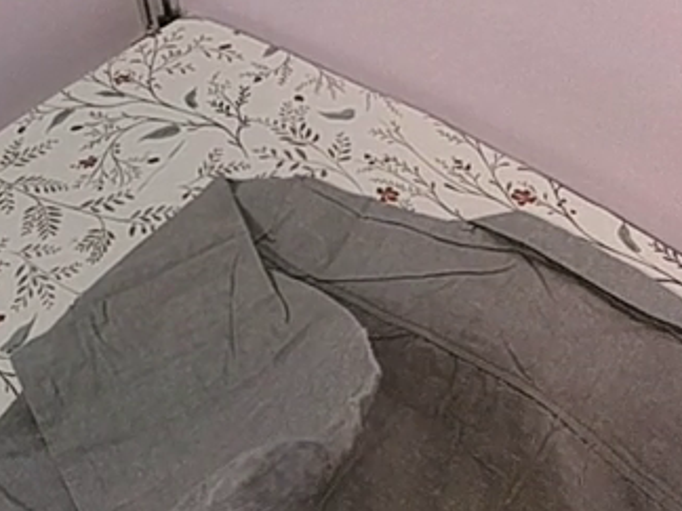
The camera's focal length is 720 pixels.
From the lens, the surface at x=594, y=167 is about 0.474 m away.
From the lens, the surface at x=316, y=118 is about 0.535 m away.
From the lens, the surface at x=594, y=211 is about 0.472 m away.
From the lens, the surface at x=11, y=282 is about 0.434 m away.
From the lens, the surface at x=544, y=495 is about 0.337 m away.
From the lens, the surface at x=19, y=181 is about 0.498 m away.
